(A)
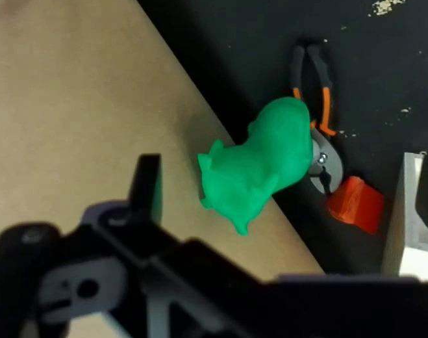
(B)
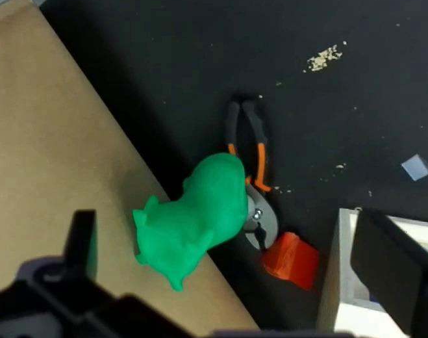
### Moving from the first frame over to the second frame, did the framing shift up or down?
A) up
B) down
A

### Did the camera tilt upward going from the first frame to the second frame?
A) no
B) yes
B

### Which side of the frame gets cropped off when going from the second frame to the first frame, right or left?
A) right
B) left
A

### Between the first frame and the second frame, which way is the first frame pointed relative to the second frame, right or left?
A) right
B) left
B

